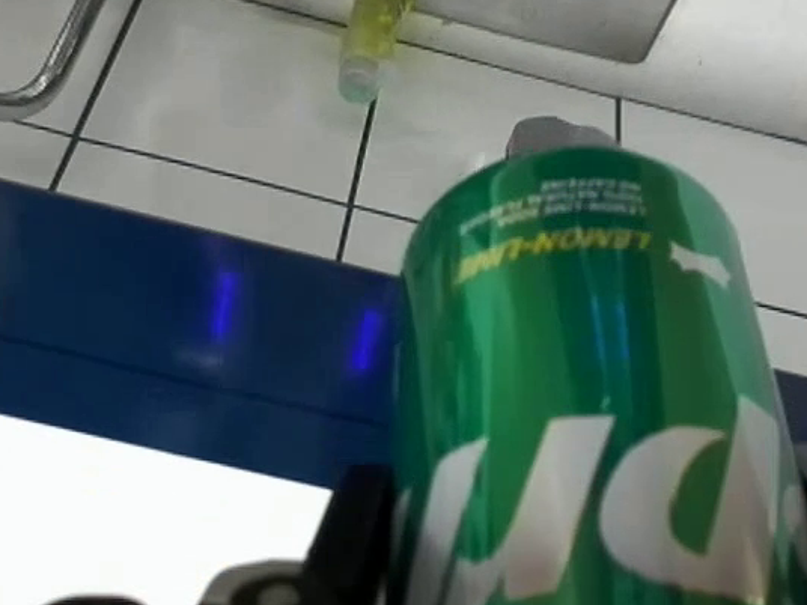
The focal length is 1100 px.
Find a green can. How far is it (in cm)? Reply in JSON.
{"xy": [609, 587], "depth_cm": 12.4}
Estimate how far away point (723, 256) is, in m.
0.160
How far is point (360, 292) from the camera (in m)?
0.302
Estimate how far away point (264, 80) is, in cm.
86.3
